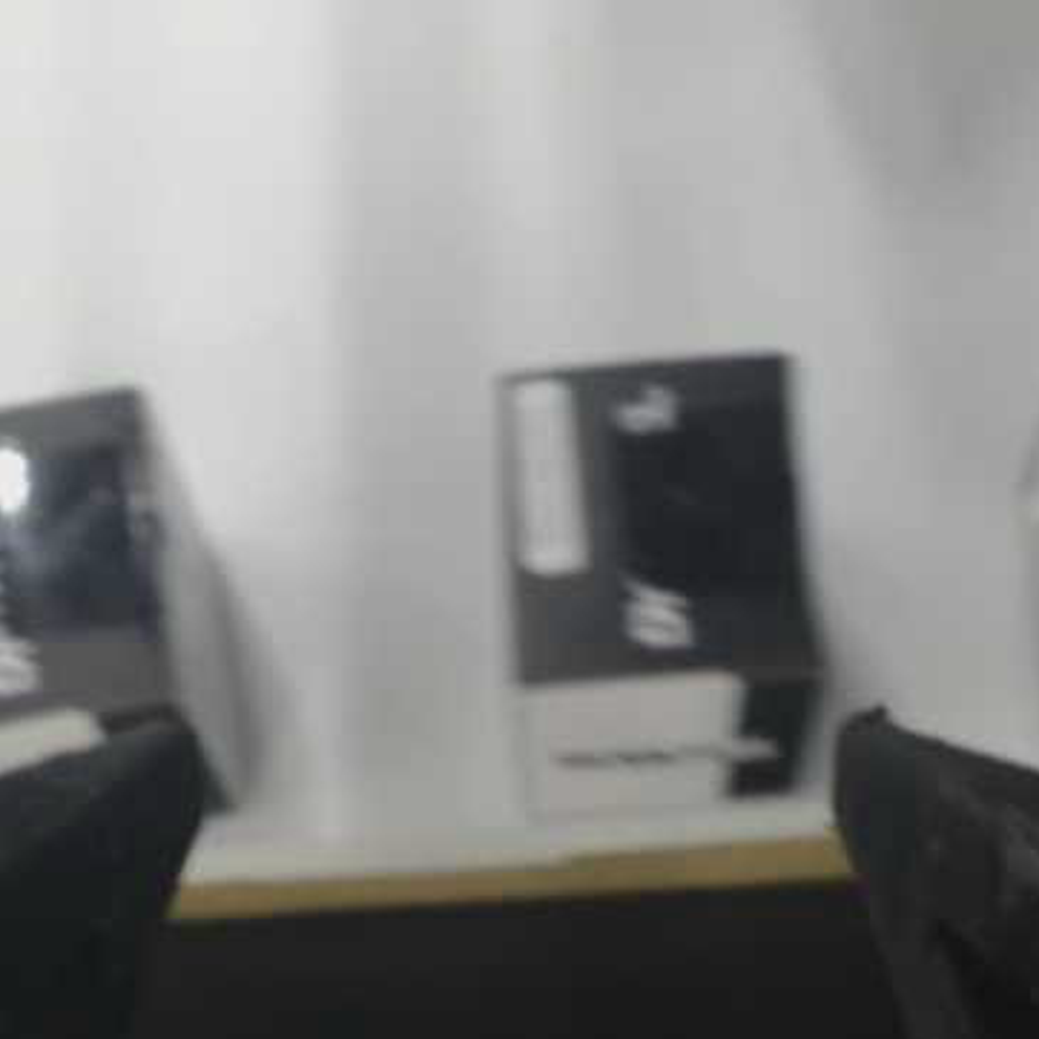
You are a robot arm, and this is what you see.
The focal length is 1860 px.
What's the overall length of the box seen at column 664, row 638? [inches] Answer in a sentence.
Judging from the image, the box seen at column 664, row 638 is about 3.0 inches long.

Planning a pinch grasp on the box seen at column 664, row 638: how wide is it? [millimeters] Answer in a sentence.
The real width of the box seen at column 664, row 638 is roughly 46 millimeters.

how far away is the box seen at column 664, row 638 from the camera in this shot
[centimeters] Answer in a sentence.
The distance between the lens and the box seen at column 664, row 638 is 29.0 centimeters.

